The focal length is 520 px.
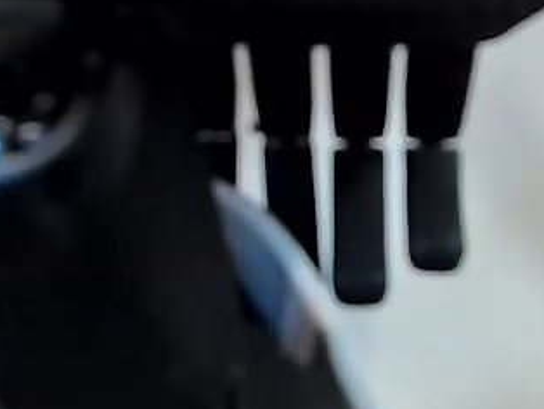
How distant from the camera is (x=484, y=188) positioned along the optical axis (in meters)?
0.17

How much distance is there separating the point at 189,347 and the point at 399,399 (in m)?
0.14

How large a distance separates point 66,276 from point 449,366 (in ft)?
0.51

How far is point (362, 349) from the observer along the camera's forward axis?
0.18m

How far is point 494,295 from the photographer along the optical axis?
0.17 metres

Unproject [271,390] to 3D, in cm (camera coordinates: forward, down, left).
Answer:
(8.2, 2.8, 0.0)

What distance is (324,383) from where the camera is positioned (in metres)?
0.08

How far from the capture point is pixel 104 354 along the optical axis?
0.06 metres

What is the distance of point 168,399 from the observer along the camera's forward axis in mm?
68

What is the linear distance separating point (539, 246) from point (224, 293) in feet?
0.47

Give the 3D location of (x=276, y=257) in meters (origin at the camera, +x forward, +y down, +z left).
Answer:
(0.078, 0.008, -0.001)

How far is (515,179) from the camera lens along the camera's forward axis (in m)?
0.17

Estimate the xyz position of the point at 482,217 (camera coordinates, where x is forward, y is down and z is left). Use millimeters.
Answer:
(174, 5, -74)

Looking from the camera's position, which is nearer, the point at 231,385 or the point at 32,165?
the point at 32,165

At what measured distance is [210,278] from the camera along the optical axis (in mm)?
63

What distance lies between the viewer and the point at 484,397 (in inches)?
6.87

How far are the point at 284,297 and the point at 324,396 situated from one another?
0.02 m
